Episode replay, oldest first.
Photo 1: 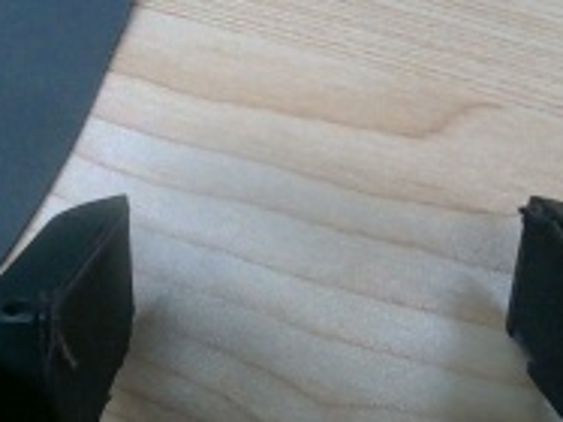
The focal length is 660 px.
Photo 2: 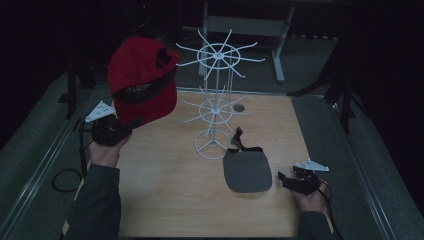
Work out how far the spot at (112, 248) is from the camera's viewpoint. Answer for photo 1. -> 0.089 metres from the camera.
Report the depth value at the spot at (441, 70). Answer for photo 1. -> It's roughly 0.150 metres from the lens.
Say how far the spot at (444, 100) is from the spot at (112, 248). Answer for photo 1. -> Roughly 0.088 metres.
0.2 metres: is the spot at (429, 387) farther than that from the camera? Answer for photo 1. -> no
